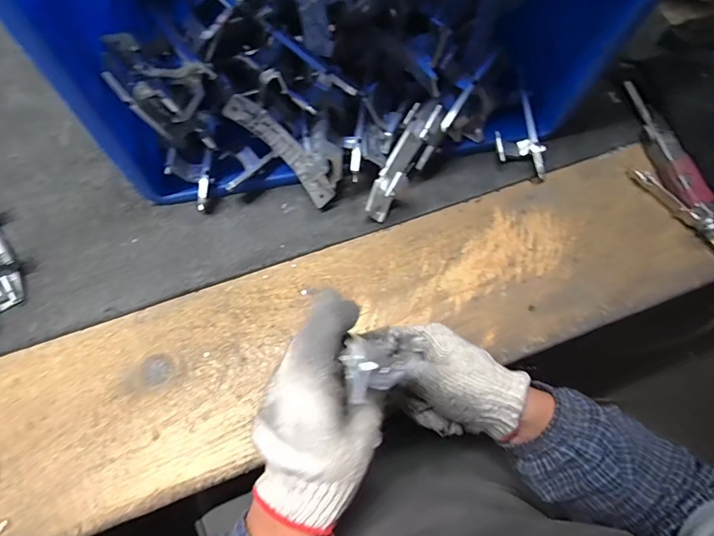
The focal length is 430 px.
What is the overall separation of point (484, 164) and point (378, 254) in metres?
0.188

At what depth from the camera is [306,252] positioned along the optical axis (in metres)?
0.500

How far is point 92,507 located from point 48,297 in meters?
0.228

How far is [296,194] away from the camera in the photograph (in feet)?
1.750

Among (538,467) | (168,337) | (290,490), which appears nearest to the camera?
(290,490)

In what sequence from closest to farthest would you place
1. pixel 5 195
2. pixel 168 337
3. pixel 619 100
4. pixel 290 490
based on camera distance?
pixel 290 490 < pixel 168 337 < pixel 5 195 < pixel 619 100

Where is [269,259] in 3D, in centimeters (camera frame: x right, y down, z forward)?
(-10.3, -0.9, 49.3)

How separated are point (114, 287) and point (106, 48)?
0.246 metres

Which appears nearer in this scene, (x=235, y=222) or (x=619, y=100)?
(x=235, y=222)

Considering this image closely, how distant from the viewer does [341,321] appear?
310 millimetres

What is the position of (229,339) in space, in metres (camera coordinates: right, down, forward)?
(-0.139, 0.078, 0.460)

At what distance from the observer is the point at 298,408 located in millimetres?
286

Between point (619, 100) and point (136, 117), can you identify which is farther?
point (619, 100)

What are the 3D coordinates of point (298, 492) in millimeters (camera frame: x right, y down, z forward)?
(-41, 158, 298)

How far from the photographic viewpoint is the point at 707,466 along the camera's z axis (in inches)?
15.05

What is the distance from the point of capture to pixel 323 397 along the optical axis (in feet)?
0.927

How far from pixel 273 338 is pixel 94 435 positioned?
0.200 metres

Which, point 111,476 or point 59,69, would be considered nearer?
point 59,69

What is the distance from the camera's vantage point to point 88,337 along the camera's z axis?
0.450 m

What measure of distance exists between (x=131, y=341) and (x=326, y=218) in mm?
259

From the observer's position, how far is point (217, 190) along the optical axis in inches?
19.64

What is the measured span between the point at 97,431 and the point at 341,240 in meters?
0.326

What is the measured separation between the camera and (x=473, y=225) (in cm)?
52.8
